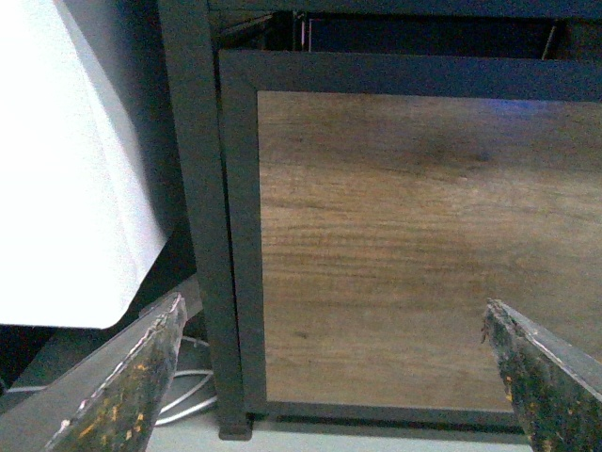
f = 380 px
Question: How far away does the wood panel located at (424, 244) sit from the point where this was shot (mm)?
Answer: I'd estimate 354 millimeters.

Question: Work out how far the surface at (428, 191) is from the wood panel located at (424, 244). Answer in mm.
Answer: Straight line: 56 millimeters.

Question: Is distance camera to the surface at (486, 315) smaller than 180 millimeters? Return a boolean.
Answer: true

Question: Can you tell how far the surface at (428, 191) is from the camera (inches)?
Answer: It's about 12.7 inches away.

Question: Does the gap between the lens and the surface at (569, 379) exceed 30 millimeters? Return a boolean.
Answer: true

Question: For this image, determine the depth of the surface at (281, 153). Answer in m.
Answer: It's about 0.306 meters away.

